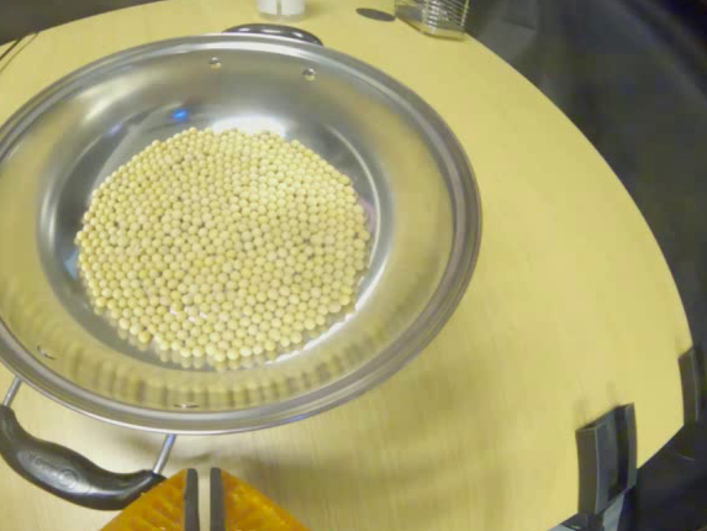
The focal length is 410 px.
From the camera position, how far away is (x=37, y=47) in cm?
34.4

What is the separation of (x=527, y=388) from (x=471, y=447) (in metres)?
0.059

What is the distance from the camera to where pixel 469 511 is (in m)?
0.187

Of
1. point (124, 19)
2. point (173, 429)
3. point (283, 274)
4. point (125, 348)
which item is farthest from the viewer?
point (124, 19)

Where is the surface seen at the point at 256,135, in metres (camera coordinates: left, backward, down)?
(0.064, -0.271, -0.109)

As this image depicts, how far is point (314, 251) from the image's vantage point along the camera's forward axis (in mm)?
238

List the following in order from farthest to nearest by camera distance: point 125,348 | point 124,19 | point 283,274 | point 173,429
point 124,19, point 283,274, point 125,348, point 173,429

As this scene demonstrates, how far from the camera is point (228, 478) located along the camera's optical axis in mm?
117

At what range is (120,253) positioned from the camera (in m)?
0.208

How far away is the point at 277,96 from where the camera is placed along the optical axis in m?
0.269

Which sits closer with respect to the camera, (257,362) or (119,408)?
(119,408)

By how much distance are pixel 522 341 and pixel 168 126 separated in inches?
11.78

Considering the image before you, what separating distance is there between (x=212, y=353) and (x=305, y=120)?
19.5cm

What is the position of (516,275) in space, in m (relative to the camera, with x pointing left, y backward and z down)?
(-0.121, -0.271, 0.005)

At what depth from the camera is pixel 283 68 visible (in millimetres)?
256

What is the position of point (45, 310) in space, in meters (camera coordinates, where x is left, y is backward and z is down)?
(0.156, -0.156, 0.024)

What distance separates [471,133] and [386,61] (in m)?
0.141

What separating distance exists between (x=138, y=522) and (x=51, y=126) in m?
0.268

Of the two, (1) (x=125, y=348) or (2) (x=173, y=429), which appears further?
(1) (x=125, y=348)

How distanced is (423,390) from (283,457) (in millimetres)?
89

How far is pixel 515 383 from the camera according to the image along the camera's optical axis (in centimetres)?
23.2

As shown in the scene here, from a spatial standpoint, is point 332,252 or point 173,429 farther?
point 332,252

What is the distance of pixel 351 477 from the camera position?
184 mm
